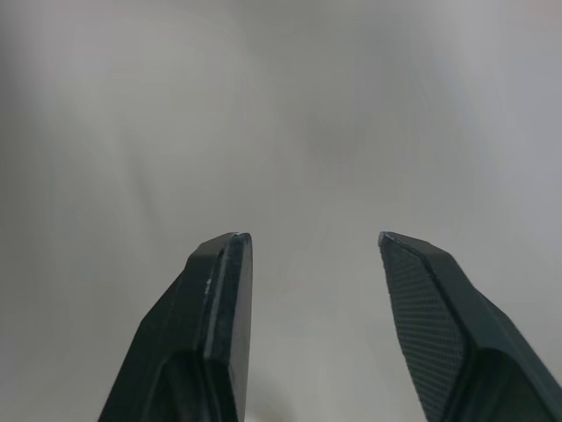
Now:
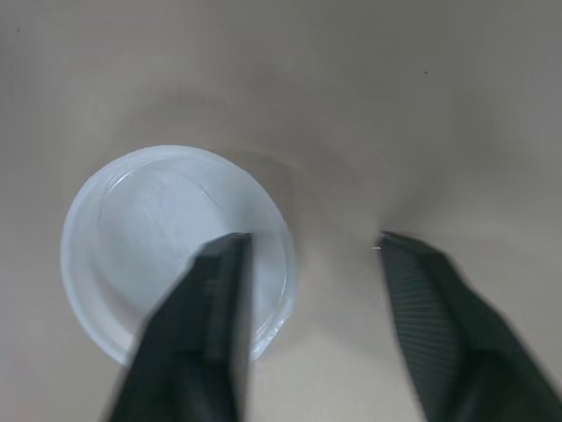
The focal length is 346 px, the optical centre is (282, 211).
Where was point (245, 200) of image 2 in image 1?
out of view
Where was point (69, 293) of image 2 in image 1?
out of view
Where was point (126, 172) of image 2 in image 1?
out of view
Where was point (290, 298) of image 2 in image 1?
out of view
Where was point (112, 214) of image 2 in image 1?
out of view
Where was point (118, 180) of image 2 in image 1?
out of view
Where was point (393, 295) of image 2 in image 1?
on the gripper
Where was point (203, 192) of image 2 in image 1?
out of view
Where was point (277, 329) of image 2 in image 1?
out of view
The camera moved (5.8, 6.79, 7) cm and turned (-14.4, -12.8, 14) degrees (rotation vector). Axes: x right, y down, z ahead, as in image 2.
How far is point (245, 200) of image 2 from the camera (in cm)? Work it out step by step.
Same point in image 1: out of view, so can't triangulate
Depth ≈ 10.3 cm
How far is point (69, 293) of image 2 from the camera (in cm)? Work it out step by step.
Same point in image 1: out of view, so can't triangulate
Depth ≈ 9.9 cm
